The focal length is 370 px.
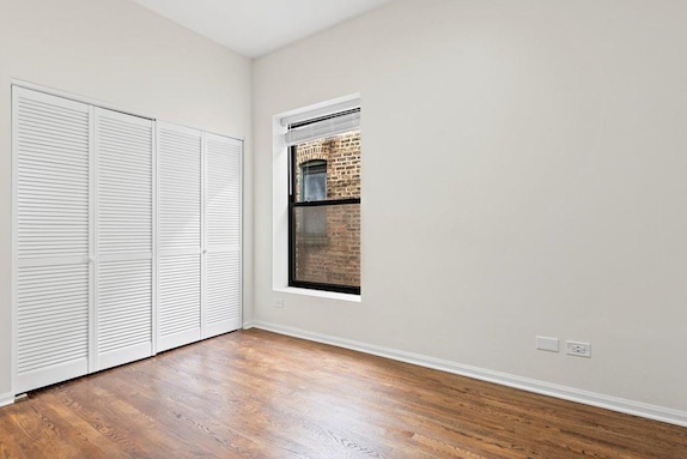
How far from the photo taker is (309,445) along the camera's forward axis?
6.56ft

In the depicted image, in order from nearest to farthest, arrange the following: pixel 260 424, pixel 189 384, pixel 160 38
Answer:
pixel 260 424
pixel 189 384
pixel 160 38

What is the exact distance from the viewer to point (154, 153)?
3469 mm

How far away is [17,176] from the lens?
260cm

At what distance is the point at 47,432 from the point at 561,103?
385 cm

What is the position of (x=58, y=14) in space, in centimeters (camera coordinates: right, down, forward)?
(-215, -161, 285)

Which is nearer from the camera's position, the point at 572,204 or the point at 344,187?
the point at 572,204

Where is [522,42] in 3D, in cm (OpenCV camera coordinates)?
(131, -136, 278)

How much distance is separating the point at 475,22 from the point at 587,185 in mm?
1523

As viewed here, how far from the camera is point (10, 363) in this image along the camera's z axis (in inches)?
99.9

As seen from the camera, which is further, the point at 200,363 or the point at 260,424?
the point at 200,363

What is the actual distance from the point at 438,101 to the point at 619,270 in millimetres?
1803

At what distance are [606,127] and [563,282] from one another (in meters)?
1.06

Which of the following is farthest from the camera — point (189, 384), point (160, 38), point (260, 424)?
point (160, 38)

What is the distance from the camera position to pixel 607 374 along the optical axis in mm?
2448

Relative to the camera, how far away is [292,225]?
4.50 meters

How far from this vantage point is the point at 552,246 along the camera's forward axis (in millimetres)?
2647

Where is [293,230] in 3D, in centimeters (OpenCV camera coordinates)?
(-60, 2, 449)

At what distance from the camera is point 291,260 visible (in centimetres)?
449

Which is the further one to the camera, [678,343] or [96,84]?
[96,84]

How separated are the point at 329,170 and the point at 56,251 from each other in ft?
8.41

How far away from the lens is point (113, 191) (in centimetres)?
316

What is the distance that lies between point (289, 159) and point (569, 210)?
300 centimetres
